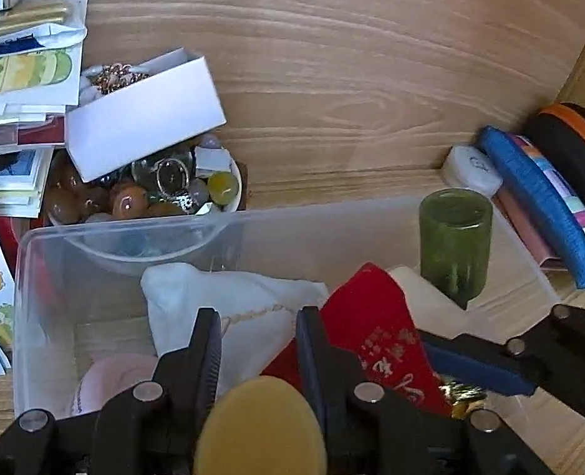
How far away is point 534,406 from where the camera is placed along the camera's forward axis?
0.721 ft

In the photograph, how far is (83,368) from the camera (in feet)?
0.54

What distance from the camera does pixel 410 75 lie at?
27.9 centimetres

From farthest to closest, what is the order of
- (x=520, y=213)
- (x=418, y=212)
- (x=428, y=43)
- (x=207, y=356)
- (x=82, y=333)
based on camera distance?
(x=520, y=213)
(x=428, y=43)
(x=418, y=212)
(x=82, y=333)
(x=207, y=356)

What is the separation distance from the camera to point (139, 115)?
14.7 centimetres

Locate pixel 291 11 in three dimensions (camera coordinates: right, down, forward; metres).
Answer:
(0.002, -0.137, 0.205)

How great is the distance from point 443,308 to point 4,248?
0.19 meters

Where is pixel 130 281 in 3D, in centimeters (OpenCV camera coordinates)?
(-7.7, 2.1, 17.0)

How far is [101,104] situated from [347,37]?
0.563 ft

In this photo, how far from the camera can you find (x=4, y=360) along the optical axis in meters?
0.15

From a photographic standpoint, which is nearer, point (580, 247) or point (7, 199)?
point (7, 199)

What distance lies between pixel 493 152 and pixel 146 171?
337mm

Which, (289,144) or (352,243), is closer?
(352,243)

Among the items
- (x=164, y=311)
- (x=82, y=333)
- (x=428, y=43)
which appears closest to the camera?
(x=164, y=311)

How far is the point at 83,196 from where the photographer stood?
6.25 inches

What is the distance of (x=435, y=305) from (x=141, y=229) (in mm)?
138

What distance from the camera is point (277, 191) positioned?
0.972 feet

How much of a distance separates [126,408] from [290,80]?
0.23 metres

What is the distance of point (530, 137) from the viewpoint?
0.36m

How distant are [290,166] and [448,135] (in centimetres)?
17.2

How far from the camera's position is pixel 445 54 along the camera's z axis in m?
0.27

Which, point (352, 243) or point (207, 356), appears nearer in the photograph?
point (207, 356)

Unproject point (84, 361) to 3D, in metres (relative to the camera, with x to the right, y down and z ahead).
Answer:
(-0.105, 0.065, 0.168)
